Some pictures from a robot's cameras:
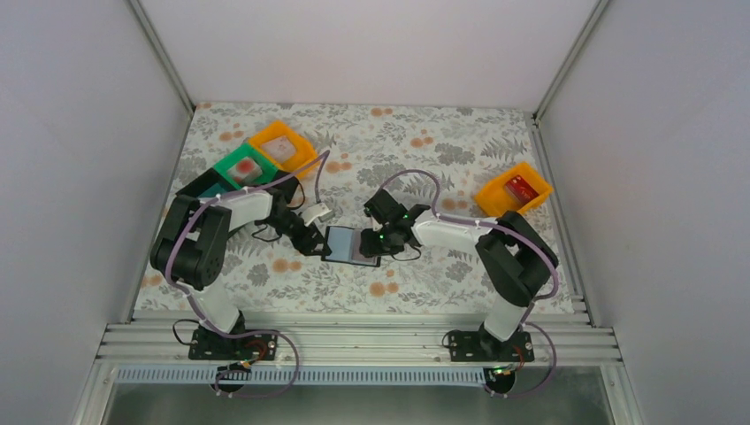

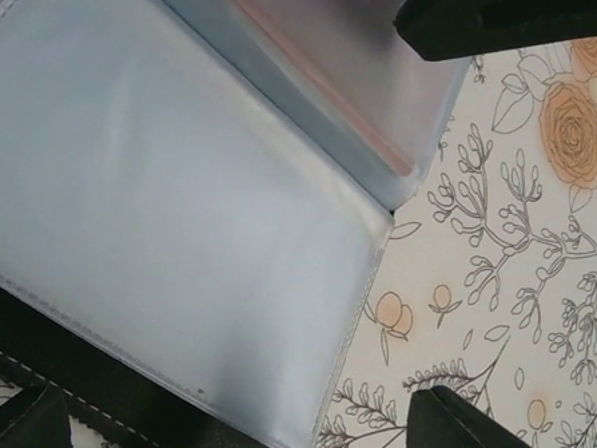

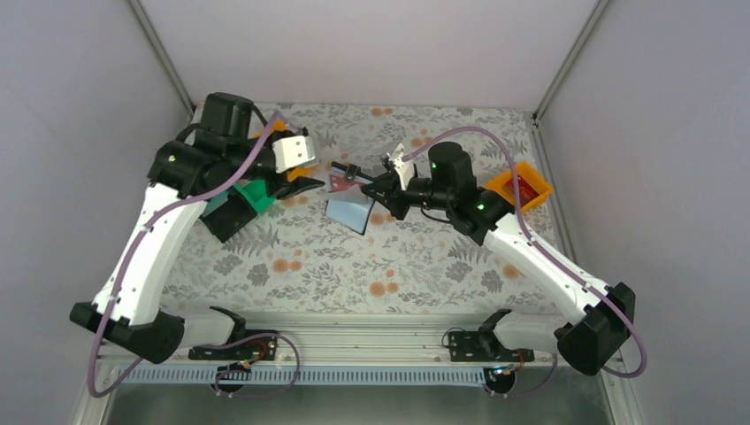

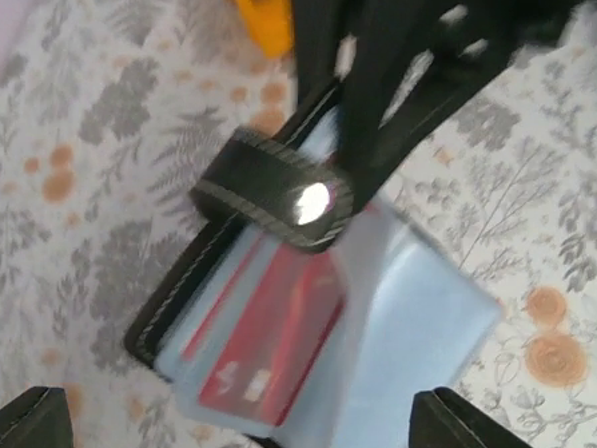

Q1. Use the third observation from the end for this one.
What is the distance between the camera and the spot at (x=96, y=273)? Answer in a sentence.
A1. The photo places the spot at (x=96, y=273) at a depth of 9.6 cm.

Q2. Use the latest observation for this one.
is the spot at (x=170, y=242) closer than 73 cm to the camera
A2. Yes.

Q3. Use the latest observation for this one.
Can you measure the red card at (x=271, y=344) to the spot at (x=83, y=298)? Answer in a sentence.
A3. Measured point to point, the red card at (x=271, y=344) and the spot at (x=83, y=298) are 40.3 cm apart.

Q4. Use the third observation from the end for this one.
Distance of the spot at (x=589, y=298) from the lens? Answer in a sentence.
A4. Along the camera's viewing axis, the spot at (x=589, y=298) is 21.1 cm out.

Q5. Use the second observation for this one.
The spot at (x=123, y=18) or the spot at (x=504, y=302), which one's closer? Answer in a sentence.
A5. In the depth comparison of the spot at (x=504, y=302) and the spot at (x=123, y=18), the closer one is the spot at (x=123, y=18).

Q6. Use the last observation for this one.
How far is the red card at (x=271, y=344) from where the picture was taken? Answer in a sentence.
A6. The camera is separated from the red card at (x=271, y=344) by 18.7 cm.

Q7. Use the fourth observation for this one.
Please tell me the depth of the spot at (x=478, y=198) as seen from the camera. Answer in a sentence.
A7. Looking through the camera, the spot at (x=478, y=198) is about 51.0 cm away.

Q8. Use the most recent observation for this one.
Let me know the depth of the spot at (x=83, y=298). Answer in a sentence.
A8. The spot at (x=83, y=298) has a depth from the camera of 53.7 cm.

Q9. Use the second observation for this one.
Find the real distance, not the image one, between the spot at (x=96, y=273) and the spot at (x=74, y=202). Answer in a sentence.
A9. From the spot at (x=96, y=273) to the spot at (x=74, y=202) it is 1.3 cm.

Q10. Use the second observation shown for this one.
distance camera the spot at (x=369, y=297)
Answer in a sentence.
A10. From where the picture was taken, the spot at (x=369, y=297) is about 15.1 cm away.

